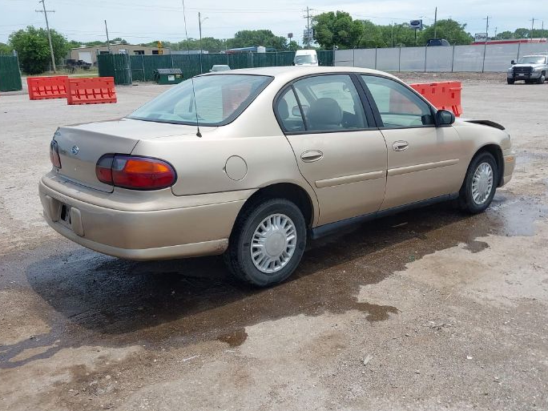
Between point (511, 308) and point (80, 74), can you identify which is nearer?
point (511, 308)

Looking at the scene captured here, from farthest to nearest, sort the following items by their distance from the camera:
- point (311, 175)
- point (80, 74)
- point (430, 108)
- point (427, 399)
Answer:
point (80, 74)
point (430, 108)
point (311, 175)
point (427, 399)

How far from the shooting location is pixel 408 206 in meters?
5.42

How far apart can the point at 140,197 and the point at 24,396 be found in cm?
135

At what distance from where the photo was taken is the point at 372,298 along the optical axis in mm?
4251

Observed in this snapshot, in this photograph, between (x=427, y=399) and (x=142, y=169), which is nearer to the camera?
(x=427, y=399)

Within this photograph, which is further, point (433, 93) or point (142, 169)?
point (433, 93)

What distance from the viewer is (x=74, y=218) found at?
3.94 metres

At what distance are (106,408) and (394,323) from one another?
6.44 feet

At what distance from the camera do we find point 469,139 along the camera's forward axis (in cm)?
582

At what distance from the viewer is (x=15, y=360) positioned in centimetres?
337

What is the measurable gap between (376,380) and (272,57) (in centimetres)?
4608

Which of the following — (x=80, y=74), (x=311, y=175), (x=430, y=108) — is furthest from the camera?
(x=80, y=74)

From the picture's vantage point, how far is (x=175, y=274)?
475cm

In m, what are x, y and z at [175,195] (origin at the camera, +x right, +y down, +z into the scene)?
(-0.65, -0.06, 3.69)

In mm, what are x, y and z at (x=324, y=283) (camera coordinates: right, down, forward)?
(402, 626, 4552)

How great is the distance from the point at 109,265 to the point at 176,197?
1.64 m

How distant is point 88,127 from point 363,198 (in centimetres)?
232

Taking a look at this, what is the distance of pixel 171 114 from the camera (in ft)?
15.1

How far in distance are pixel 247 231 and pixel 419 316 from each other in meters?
1.34

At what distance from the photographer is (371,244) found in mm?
5468

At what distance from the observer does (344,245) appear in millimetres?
5485

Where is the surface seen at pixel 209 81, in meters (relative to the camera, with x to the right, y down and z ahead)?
(-0.56, -1.08, 4.92)
